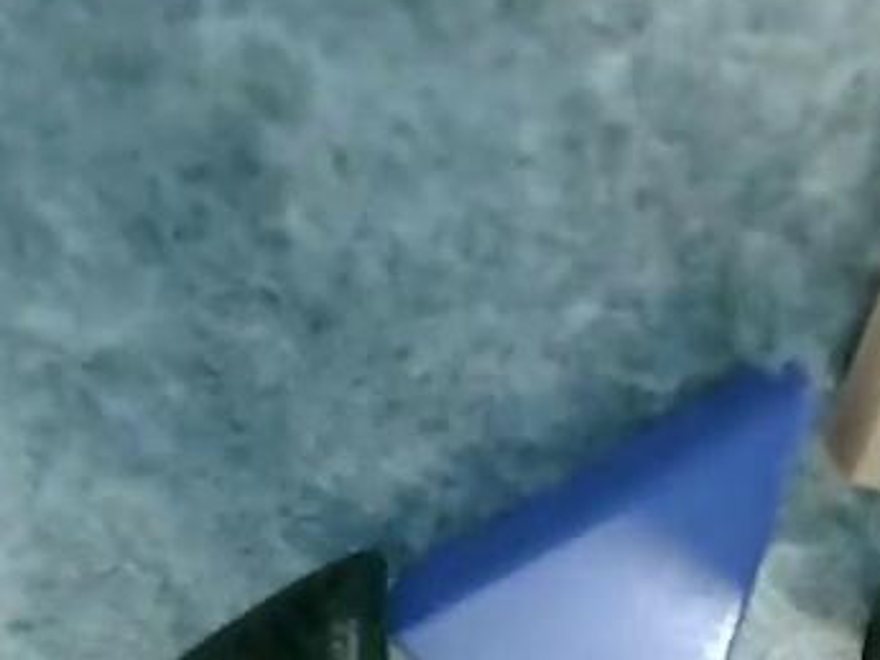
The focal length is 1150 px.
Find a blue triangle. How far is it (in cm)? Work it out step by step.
Pixel: (577, 623)
Edge pixels: (440, 547), (728, 644)
Apparent span = √((728 − 440)² + (644 − 547)²) = 304 px
Real span ≈ 3.0 cm
Distance from the camera = focal length × real span ÷ apparent span = 1150 × 3.0 ÷ 304 = 11.3 cm
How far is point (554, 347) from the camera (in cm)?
10.8
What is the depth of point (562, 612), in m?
0.111
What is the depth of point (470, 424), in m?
0.112
